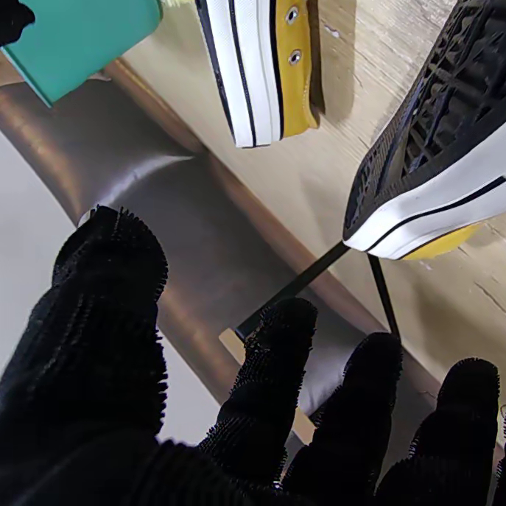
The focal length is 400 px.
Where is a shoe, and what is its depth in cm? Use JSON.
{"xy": [250, 6], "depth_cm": 20.1}
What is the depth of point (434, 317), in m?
0.378
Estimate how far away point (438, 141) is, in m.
0.117
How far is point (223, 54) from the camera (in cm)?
22.4
